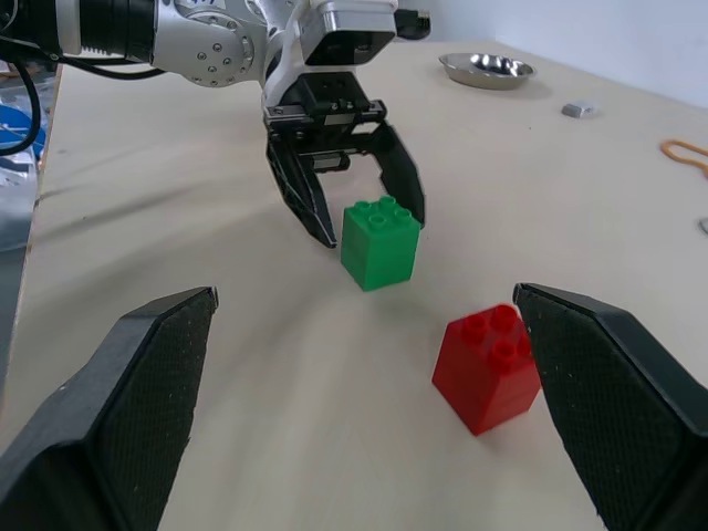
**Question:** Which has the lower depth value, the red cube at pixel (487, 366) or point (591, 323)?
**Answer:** Point (591, 323).

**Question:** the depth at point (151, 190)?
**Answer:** Approximately 325 mm.

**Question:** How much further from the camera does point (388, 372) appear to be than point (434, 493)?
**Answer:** Approximately 46 mm.

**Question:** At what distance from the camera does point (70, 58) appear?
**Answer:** Approximately 284 mm.

